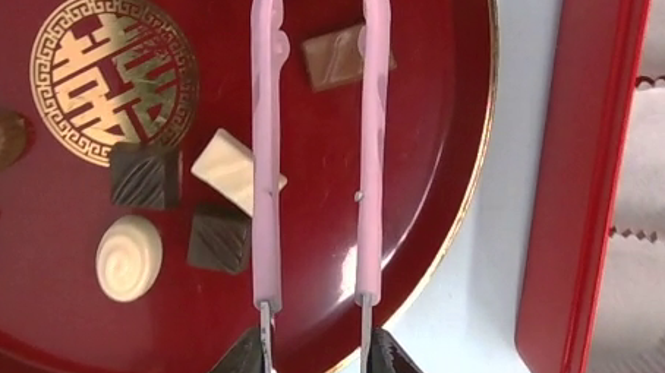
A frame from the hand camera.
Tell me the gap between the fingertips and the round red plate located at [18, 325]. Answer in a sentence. The distance from the fingertips to the round red plate located at [18, 325] is 18.9 cm.
